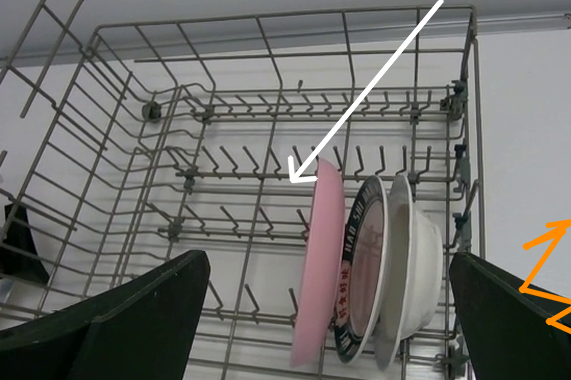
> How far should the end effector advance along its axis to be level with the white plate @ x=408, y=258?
86 mm ahead.
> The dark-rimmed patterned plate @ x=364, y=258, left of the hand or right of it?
Going by the photo, right.
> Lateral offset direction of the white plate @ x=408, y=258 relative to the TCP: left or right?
The white plate @ x=408, y=258? right.
